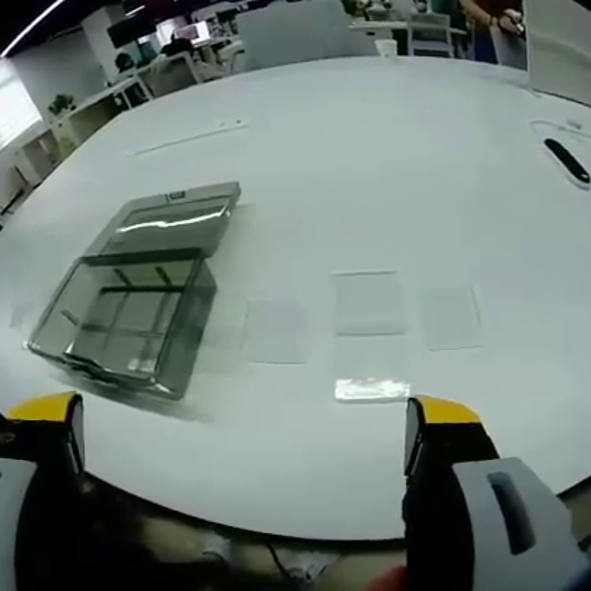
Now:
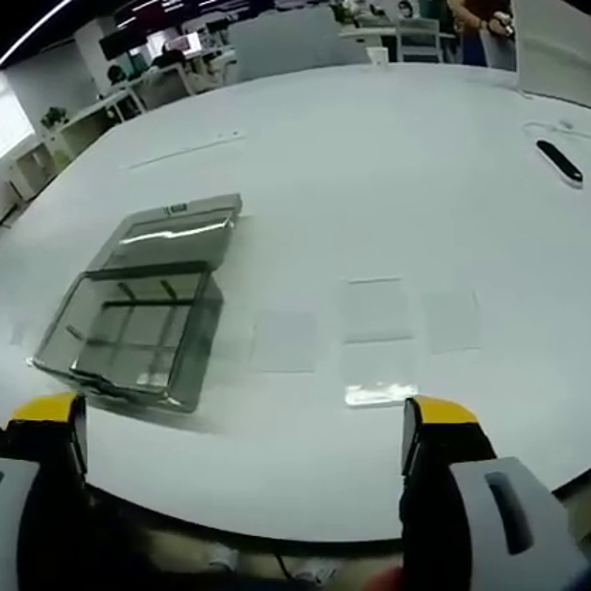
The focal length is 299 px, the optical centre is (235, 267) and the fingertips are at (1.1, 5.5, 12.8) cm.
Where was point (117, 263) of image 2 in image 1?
[115, 249]
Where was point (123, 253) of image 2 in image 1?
[120, 240]
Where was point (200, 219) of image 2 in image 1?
[198, 206]
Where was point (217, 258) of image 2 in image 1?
[212, 245]
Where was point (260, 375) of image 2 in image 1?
[250, 365]
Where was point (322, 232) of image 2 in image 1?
[319, 222]
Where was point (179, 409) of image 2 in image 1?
[168, 396]
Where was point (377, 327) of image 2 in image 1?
[371, 320]
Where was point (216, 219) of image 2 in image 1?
[213, 207]
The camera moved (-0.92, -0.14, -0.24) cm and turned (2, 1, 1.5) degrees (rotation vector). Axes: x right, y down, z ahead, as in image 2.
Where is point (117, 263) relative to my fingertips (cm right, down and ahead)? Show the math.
Same point in image 1: (115, 249)
Lens distortion: small
Corrected for the turn = (115, 249) rotated by (-2, -1, -1.5) degrees = (109, 263)
Shift in x = 109 - 117 = -8 px, too small to triangulate
Estimated depth ~ 31.9 cm
Right of the camera ~ -13.3 cm
Down from the camera ~ -0.5 cm
Offset = (right, down, depth) - fingertips = (-13.3, -0.5, 31.9) - (1.1, 5.5, 12.8) = (-14.4, -6.0, 19.1) cm
If I closed now, would that point be between the fingertips? no
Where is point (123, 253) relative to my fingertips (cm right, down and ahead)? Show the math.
Same point in image 1: (120, 240)
Lens distortion: small
Corrected for the turn = (120, 240) rotated by (-2, -1, -1.5) degrees = (114, 253)
Shift in x = 114 - 123 = -9 px, too small to triangulate
Estimated depth ~ 33.3 cm
Right of the camera ~ -13.2 cm
Down from the camera ~ -1.7 cm
Offset = (right, down, depth) - fingertips = (-13.2, -1.7, 33.3) - (1.1, 5.5, 12.8) = (-14.3, -7.2, 20.5) cm
If I closed now, would that point be between the fingertips? no
